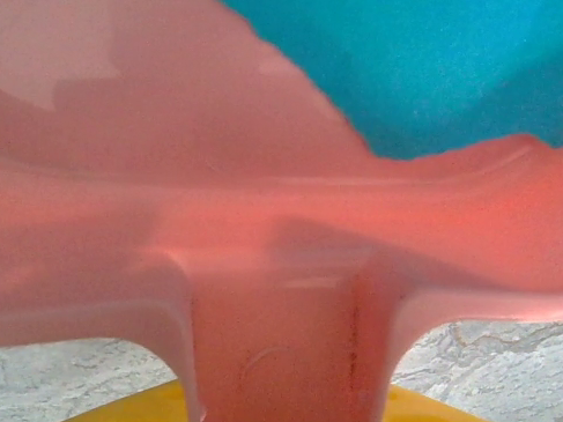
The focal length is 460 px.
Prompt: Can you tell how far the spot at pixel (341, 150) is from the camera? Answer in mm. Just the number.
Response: 80

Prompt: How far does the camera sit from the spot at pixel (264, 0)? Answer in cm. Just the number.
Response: 7.1

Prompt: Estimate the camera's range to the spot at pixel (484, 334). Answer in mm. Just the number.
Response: 130

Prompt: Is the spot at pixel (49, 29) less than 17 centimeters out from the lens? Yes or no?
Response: Yes.

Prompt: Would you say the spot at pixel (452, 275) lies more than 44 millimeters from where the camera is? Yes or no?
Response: Yes.

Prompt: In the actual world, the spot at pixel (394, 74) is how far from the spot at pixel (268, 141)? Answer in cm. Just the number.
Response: 2.4

